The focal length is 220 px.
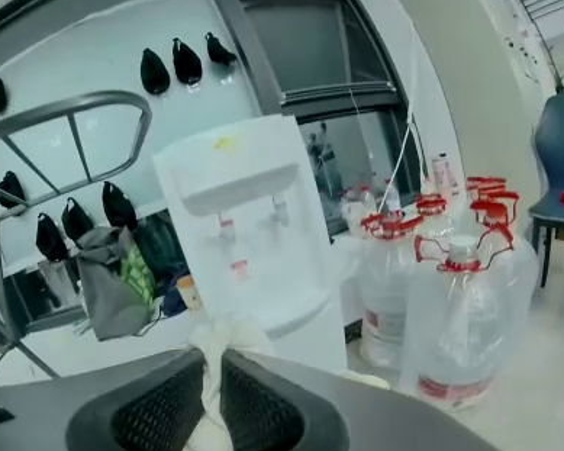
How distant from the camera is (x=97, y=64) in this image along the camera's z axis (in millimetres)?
729

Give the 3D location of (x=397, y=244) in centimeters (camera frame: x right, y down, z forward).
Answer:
(34.4, 5.1, 65.5)

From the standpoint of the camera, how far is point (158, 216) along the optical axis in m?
0.94

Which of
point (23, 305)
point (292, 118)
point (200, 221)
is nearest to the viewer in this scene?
point (200, 221)

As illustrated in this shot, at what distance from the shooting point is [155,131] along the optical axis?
882mm

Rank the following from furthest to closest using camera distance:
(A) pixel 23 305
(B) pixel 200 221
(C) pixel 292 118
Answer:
1. (A) pixel 23 305
2. (C) pixel 292 118
3. (B) pixel 200 221

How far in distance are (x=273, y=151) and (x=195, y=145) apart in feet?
0.48

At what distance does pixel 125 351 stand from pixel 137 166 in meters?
0.81

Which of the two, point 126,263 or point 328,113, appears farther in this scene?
point 328,113

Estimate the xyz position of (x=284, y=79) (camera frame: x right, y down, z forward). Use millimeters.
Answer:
(56, -811, 1147)

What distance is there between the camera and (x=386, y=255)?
2.178 feet

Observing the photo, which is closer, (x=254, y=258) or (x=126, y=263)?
(x=254, y=258)

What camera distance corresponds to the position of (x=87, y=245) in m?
0.57

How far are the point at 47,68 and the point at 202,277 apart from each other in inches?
56.93

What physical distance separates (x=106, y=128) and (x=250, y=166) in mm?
916

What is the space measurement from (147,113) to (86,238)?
22.26 inches

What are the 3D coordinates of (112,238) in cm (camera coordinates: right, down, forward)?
(-61.3, 4.0, 64.5)

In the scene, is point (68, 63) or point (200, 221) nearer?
point (200, 221)

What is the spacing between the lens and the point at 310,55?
4.029ft

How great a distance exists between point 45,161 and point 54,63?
585 mm

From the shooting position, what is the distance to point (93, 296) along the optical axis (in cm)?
56.4

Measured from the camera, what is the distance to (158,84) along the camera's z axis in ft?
2.74

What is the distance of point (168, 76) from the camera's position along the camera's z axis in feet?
2.83
